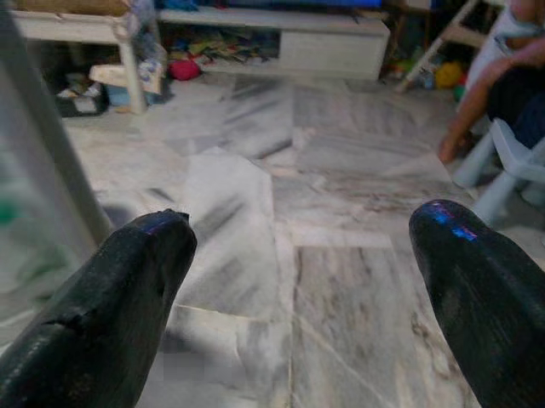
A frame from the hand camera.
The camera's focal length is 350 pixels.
[request] what is distance of the spot at pixel (120,69) to the camera
Reply in plain English.
[reply] I'd estimate 139.4 centimetres.
[request] Camera-to-spot at pixel (450,237) range? Reply in plain English.
[reply] 7.8 centimetres, roughly.
[request] What's the depth of the spot at pixel (424,267) in this frame? Reply in plain English.
[reply] Close to 9.6 centimetres.
[request] Please compute the straight-line distance between the spot at pixel (424,267) and the spot at pixel (139,204). Reply in plain English.
[reply] My estimate is 113.5 centimetres.
[request] quick q: the spot at pixel (312,264) under 240 centimetres from the cam?
[reply] Yes
